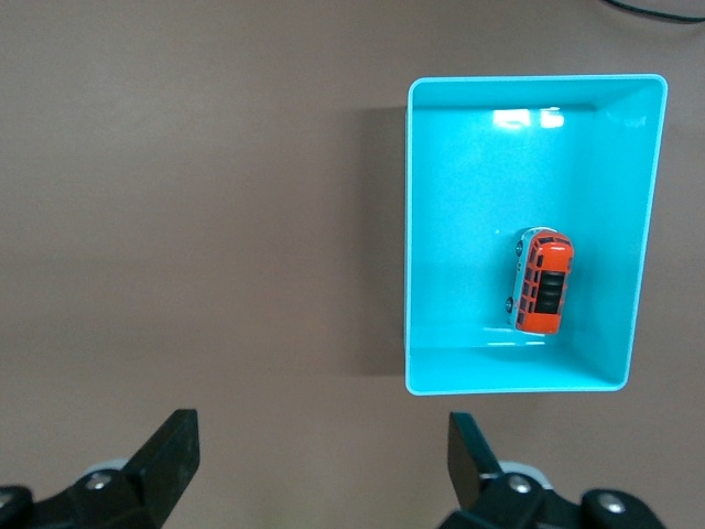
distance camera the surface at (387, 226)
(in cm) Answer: 51.9
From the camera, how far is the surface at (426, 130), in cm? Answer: 49.5
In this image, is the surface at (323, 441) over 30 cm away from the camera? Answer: Yep.
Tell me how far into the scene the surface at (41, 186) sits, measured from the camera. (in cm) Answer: 50.6
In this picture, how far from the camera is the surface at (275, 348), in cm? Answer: 55.3
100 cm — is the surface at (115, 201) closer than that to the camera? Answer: Yep.
